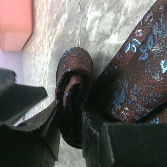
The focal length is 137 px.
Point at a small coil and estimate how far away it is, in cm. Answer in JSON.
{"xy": [73, 87], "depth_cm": 8.9}
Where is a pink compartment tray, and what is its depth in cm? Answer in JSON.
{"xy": [14, 24], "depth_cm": 34.1}
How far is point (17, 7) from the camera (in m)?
0.343
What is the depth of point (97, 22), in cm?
12.6
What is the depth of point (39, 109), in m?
0.346
